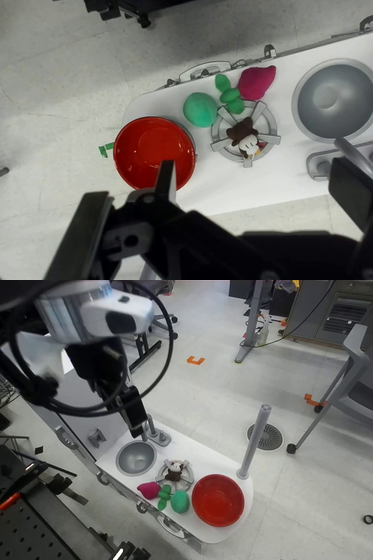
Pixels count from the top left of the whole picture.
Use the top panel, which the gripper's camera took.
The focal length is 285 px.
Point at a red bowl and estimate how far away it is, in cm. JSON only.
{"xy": [148, 148], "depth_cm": 59.9}
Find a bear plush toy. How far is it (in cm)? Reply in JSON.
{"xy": [242, 130], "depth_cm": 55.7}
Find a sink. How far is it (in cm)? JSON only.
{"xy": [336, 101], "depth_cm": 56.7}
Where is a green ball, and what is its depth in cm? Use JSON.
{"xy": [200, 110], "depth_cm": 52.9}
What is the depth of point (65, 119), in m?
1.139
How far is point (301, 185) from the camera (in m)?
0.608
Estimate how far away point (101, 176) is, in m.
1.193
